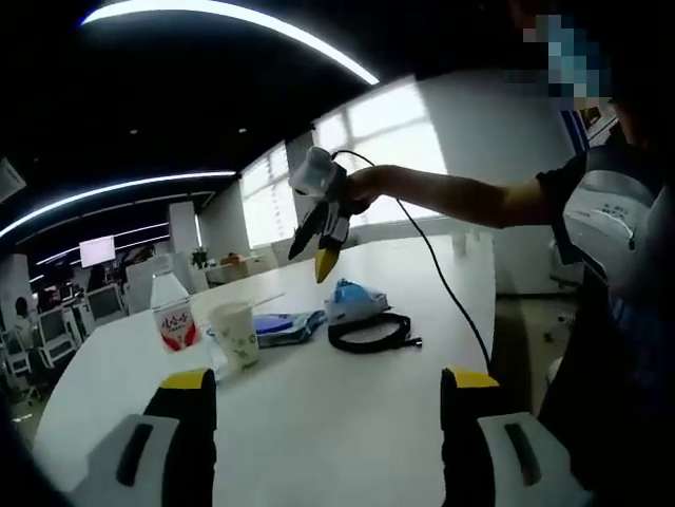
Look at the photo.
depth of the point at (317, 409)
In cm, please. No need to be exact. Around 19 centimetres
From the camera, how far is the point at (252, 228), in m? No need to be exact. Around 4.88 metres
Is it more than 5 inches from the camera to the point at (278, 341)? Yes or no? Yes
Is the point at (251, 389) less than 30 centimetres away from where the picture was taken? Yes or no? Yes
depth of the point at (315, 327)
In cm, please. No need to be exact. Around 39 centimetres
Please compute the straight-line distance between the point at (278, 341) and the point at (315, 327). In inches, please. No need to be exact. Around 3 inches
